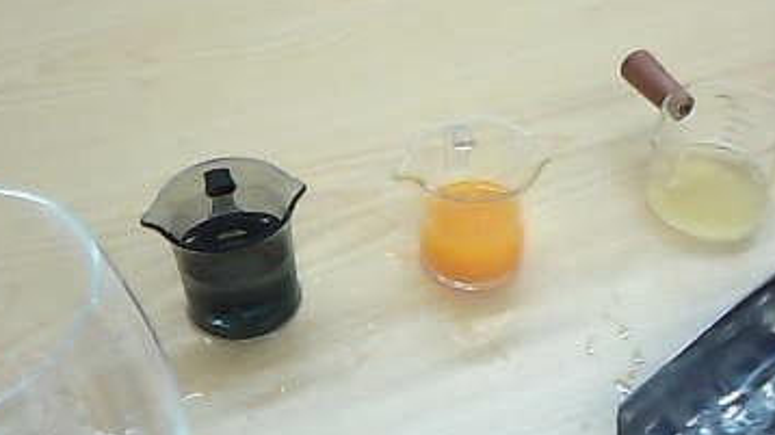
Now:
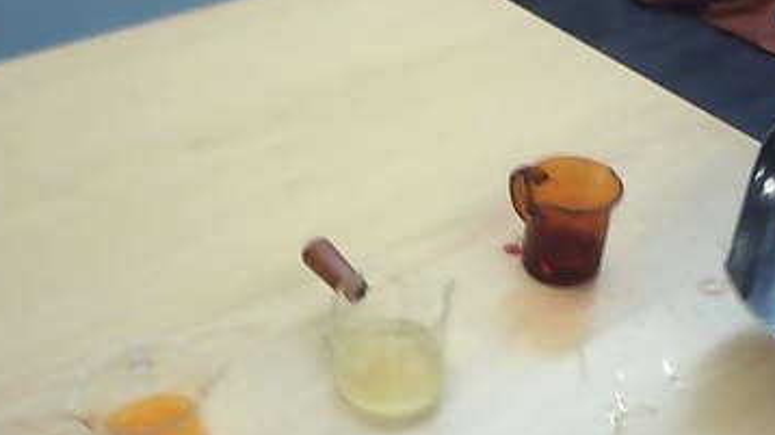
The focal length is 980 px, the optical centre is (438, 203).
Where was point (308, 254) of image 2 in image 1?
[628, 66]
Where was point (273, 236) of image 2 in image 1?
[580, 55]
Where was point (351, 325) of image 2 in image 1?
[673, 141]
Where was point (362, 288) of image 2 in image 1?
[688, 105]
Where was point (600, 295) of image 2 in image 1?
out of view
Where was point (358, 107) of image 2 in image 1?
out of view
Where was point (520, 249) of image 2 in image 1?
out of view
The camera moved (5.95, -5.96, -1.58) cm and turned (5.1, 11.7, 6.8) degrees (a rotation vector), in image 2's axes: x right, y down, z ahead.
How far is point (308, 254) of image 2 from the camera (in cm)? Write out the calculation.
Same point in image 1: (628, 66)
Lens distortion: small
Without the rotation = (628, 66) rotated by (-5.1, -11.7, -6.8) degrees = (413, 147)
Shift in y = 147 - 254 = -107 px
Pixels from centre = 147 - 203 = -56 px
Depth = (focal length · move down - pixels from centre · move ahead) / shift = (980 · (-5.96) - (-56) · (-1.58)) / (-107) = (-5840.8 - 88.48) / (-107) = -5929.28 / (-107) = 55.4 cm
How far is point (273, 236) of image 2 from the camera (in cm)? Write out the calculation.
Same point in image 1: (580, 55)
Lens distortion: small
Without the rotation = (580, 55) rotated by (-5.1, -11.7, -6.8) degrees = (366, 140)
Shift in y = 140 - 236 = -96 px
Pixels from centre = 140 - 203 = -63 px
Depth = (focal length · move down - pixels from centre · move ahead) / shift = (980 · (-5.96) - (-63) · (-1.58)) / (-96) = (-5840.8 - 99.54) / (-96) = -5940.34 / (-96) = 61.9 cm
